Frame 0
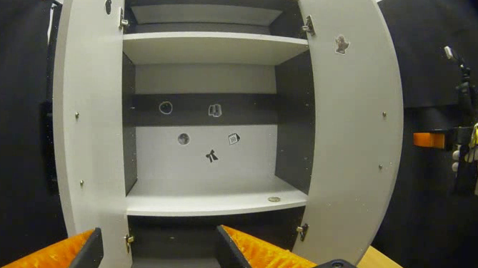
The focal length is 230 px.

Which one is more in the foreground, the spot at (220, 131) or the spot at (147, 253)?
spot at (147, 253)
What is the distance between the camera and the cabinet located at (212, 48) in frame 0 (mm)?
526
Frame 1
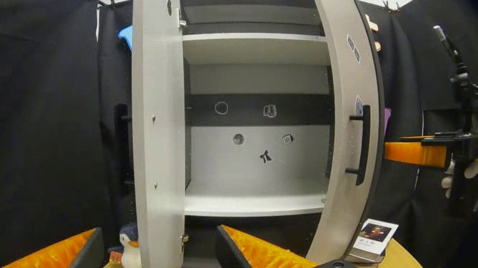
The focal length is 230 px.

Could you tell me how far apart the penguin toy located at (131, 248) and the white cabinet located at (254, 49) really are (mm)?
757
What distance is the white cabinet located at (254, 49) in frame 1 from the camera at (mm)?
536
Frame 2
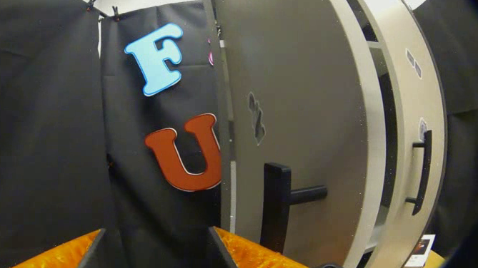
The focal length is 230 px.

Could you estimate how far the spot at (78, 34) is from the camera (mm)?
598
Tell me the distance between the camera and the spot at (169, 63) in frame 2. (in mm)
831
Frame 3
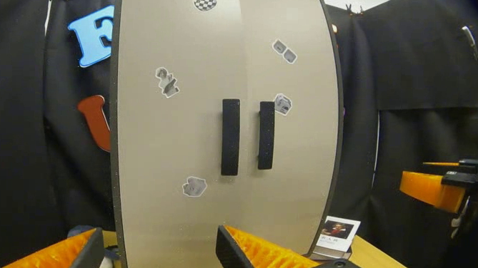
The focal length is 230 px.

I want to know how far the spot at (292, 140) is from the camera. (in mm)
474
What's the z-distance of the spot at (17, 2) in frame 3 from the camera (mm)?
401
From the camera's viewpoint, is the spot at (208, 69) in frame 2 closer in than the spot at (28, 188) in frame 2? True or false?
false
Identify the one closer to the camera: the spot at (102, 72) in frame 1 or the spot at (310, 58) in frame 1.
spot at (310, 58) in frame 1
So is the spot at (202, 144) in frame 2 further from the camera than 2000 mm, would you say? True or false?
false
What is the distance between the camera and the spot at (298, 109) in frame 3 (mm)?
470
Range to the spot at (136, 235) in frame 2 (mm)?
864
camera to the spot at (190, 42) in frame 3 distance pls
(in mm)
398
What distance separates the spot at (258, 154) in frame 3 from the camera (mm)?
454
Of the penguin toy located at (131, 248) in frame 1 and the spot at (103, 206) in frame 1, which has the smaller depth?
penguin toy located at (131, 248) in frame 1
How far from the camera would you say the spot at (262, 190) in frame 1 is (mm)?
652
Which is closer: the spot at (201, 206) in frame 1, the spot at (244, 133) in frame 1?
spot at (201, 206) in frame 1
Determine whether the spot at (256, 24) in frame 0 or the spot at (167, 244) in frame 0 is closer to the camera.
spot at (167, 244) in frame 0
